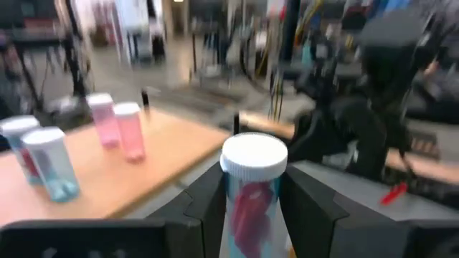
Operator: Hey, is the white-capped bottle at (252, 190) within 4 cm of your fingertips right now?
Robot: yes
